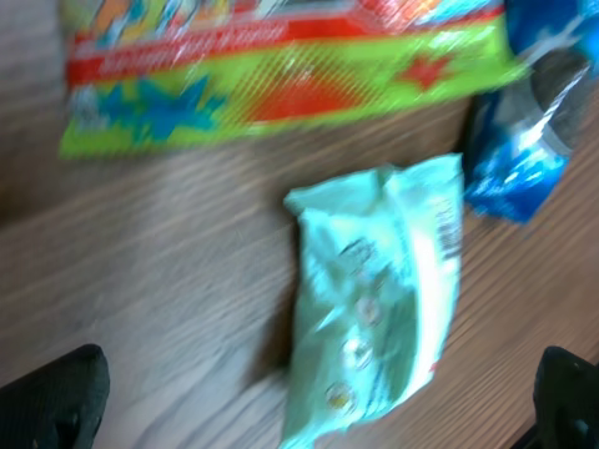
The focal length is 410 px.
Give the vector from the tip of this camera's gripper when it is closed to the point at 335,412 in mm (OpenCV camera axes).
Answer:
(11, 39, 62)

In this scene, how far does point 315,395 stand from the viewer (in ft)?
0.52

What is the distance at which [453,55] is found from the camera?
0.12m

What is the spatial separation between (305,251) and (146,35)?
3.74 inches

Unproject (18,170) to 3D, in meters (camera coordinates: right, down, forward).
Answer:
(-0.087, -0.017, 0.128)

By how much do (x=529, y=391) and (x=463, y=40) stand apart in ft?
0.33

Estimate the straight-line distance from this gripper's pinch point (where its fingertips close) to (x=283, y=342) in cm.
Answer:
9.2

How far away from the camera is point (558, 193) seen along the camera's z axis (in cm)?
24.6

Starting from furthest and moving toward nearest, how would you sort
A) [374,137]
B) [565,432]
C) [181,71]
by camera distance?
[374,137], [181,71], [565,432]

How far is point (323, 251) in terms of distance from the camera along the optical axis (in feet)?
0.51

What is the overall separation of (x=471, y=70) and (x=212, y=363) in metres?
0.15

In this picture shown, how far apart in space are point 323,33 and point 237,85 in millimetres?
31

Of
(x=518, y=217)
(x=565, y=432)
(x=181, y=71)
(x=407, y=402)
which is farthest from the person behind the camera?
(x=407, y=402)

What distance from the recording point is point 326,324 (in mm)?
167

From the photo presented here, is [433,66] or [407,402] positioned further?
[407,402]

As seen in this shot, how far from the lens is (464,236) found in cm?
22.0

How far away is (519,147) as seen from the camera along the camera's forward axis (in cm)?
17.6

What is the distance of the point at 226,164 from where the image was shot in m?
0.15

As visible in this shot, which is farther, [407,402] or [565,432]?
[407,402]

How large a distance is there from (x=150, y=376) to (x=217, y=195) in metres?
0.08

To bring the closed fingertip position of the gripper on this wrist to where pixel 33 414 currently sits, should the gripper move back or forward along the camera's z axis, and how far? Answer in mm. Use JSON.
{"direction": "back", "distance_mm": 29}

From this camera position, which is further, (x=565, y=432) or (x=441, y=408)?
(x=441, y=408)

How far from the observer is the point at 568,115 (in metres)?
0.17

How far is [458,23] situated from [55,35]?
121 mm

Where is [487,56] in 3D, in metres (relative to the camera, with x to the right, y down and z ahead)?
(0.060, -0.054, 0.127)

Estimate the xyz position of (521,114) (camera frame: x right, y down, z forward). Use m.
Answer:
(0.099, -0.049, 0.176)

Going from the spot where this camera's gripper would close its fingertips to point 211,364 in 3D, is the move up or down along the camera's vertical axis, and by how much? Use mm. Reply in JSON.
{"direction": "down", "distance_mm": 25}
